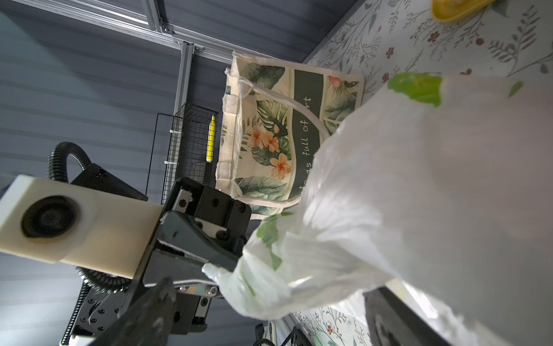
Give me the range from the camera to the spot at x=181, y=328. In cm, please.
It's 15.4 centimeters away.
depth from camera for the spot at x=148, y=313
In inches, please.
Looks like 2.9 inches.
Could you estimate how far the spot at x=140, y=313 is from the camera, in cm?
Its depth is about 7.1 centimeters.
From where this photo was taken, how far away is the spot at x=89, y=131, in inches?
I'd say 22.1 inches.
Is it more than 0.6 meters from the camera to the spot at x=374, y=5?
No.
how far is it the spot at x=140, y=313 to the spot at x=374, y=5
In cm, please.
Roughly 54.5 centimeters.
